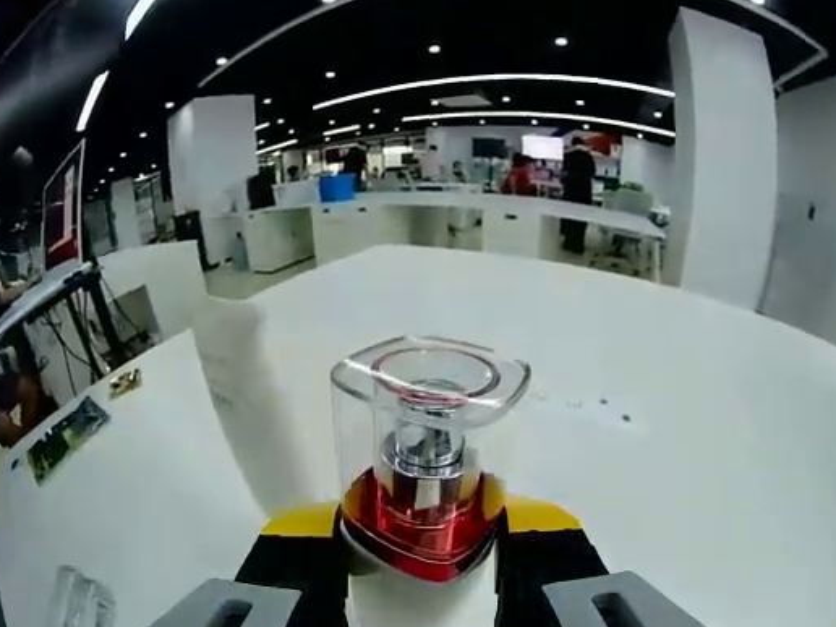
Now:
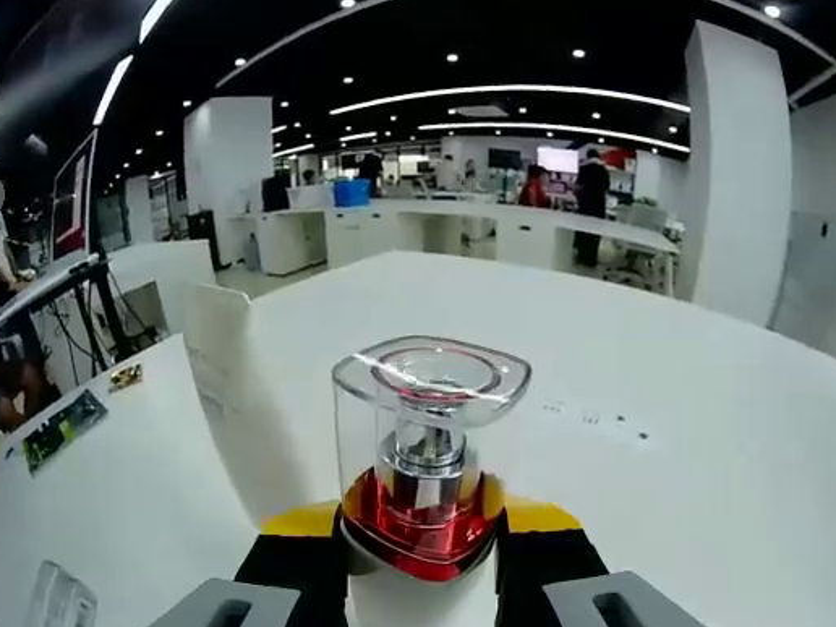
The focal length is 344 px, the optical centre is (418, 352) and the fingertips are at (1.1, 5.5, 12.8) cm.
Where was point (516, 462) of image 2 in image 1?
[512, 458]
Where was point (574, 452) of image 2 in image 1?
[563, 437]
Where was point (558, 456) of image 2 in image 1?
[547, 441]
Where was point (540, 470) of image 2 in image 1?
[530, 455]
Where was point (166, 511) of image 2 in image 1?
[175, 510]
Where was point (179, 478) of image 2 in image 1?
[186, 477]
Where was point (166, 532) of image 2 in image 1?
[176, 530]
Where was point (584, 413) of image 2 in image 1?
[568, 398]
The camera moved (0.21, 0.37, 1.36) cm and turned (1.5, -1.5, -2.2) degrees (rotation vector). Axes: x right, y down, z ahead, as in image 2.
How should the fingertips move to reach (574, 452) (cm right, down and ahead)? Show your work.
Match in image 1: (563, 437)
Lens distortion: too large to triangulate
Depth by eye ≈ 28.5 cm
Right of the camera ≈ 14.4 cm
Down from the camera ≈ 9.2 cm
From the fingertips = (right, down, depth) - fingertips = (14.4, 9.2, 28.5) - (1.1, 5.5, 12.8) = (13.3, 3.7, 15.7) cm
Would the fingertips close on that exact spot? no
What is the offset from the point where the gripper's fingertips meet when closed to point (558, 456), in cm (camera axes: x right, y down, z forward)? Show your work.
Match in image 1: (547, 441)
Lens distortion: small
Corrected for the turn = (547, 441) rotated by (-1.5, 1.5, 2.2) degrees = (555, 457)
Parallax in x = 555 - 558 = -3 px, too small to triangulate
Depth by eye ≈ 28.4 cm
Right of the camera ≈ 12.6 cm
Down from the camera ≈ 9.4 cm
From the fingertips = (right, down, depth) - fingertips = (12.6, 9.4, 28.4) - (1.1, 5.5, 12.8) = (11.5, 3.9, 15.6) cm
Would the fingertips close on that exact spot? no
